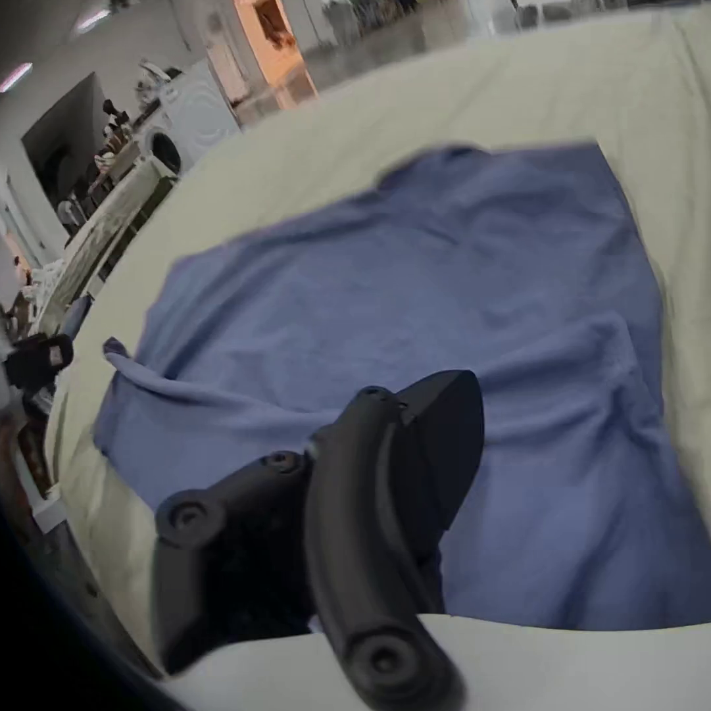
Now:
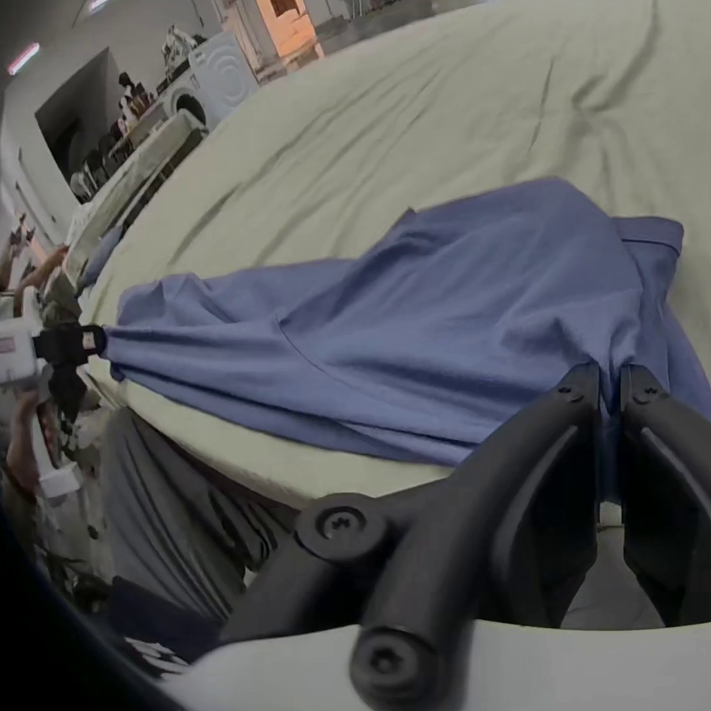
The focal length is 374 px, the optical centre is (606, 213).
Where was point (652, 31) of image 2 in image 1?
[710, 126]
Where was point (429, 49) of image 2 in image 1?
[380, 130]
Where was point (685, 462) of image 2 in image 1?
on the gripper
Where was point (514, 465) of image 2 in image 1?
on the gripper
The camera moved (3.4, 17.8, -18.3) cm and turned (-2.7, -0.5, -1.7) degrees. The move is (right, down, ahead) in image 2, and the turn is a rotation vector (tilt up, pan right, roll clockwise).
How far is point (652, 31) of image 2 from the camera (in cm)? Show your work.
In image 1: (710, 126)
Lens distortion: too large to triangulate
Depth by eye ≈ 51.9 cm
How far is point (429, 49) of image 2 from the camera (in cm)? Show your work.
In image 1: (380, 130)
Lens distortion: too large to triangulate
Depth by eye ≈ 65.0 cm
